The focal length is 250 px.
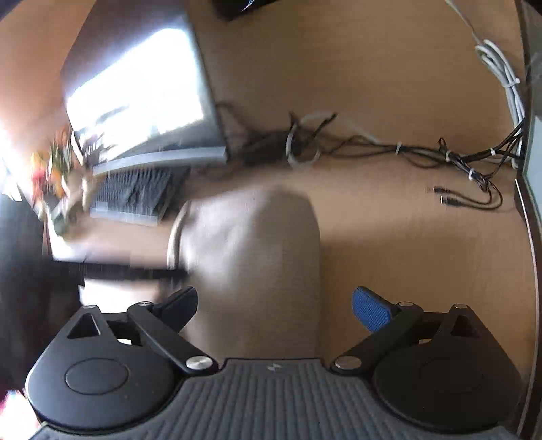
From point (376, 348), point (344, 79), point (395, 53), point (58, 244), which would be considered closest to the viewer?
point (376, 348)

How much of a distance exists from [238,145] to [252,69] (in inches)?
6.15

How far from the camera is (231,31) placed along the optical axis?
14.54 inches

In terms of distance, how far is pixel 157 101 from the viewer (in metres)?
0.333

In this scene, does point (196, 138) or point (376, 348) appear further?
point (196, 138)

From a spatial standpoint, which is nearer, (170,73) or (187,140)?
(170,73)

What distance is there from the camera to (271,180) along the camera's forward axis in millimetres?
352

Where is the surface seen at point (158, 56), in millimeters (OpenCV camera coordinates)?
(-167, -245, 273)

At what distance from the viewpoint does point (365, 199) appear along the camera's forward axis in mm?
263

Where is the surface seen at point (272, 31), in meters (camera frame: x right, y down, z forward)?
(-0.005, -0.338, 0.341)

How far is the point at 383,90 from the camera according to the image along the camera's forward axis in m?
0.322

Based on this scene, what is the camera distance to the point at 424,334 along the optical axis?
71 mm

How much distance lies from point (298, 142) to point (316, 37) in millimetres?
187

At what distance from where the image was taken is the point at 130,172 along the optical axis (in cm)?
49.1

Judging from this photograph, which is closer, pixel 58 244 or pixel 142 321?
pixel 142 321

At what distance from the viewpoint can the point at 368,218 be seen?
0.785 feet

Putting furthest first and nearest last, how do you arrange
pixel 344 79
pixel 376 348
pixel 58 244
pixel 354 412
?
pixel 58 244 → pixel 344 79 → pixel 376 348 → pixel 354 412

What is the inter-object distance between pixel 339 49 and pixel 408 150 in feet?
0.618

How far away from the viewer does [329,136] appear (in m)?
0.404

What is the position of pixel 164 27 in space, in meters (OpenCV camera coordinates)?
(-0.147, -0.266, 0.233)

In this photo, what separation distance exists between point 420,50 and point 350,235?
28.8 centimetres

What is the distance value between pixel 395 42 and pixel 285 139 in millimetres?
251

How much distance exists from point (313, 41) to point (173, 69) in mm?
221
